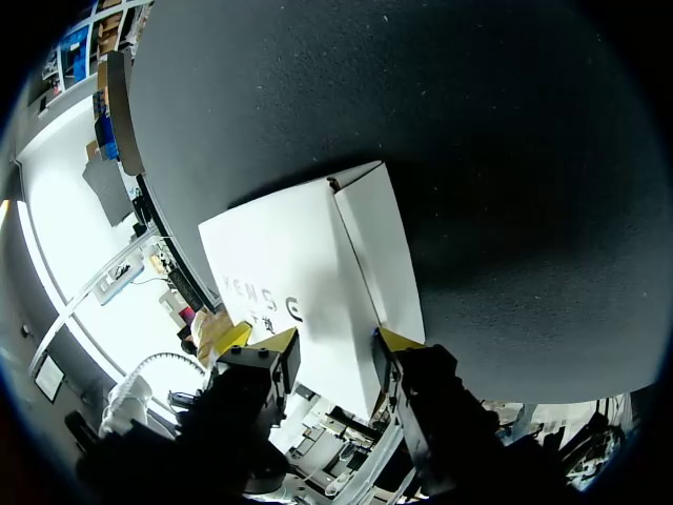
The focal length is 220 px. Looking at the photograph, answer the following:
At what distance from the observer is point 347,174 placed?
8.2 cm

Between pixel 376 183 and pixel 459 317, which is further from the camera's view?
pixel 459 317

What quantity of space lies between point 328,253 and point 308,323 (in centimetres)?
4.5

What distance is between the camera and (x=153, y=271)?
2452 millimetres

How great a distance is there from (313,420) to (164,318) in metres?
3.64

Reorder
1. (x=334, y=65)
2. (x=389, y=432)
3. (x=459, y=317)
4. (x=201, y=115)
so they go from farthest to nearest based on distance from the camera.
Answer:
(x=389, y=432) → (x=201, y=115) → (x=459, y=317) → (x=334, y=65)

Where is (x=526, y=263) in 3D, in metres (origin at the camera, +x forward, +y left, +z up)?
(0.083, -0.095, -0.005)

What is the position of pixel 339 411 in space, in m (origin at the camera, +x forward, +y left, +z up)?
(1.066, 0.001, -0.938)

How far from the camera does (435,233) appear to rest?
10.8 centimetres

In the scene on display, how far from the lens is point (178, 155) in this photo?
238 millimetres

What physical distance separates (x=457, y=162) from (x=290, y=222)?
0.259 feet

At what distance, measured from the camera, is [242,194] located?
0.623 feet

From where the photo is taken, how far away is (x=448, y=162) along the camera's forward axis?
84 mm

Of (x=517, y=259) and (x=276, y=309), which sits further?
(x=276, y=309)

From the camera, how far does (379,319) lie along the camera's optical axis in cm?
10.3

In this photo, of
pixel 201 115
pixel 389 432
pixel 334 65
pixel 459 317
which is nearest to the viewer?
pixel 334 65

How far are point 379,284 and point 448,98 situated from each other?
0.286 feet

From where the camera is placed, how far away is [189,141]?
0.20 meters

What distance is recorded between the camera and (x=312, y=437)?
4.01 m

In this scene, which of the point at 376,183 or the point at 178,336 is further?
the point at 178,336

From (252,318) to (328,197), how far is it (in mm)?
129

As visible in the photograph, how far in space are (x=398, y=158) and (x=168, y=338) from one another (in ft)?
12.40

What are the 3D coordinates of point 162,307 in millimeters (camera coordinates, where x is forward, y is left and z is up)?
(2474, 2663, -822)
